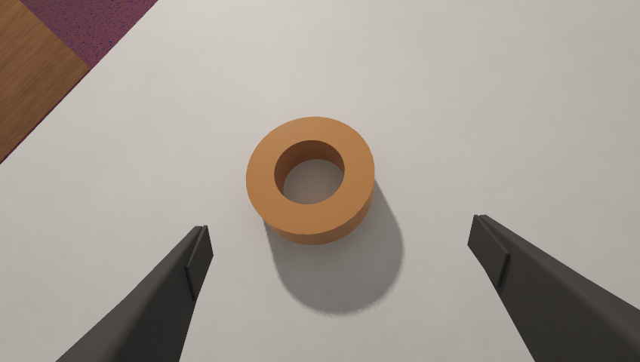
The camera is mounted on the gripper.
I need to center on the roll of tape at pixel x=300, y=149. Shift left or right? left
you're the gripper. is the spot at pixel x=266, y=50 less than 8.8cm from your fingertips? no
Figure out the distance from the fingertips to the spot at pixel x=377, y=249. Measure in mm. 43mm
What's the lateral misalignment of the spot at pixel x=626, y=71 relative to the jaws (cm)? right 15.4cm
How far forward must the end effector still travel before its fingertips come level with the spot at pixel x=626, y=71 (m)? 0.080m
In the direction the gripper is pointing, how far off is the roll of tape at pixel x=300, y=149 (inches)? 2.3in
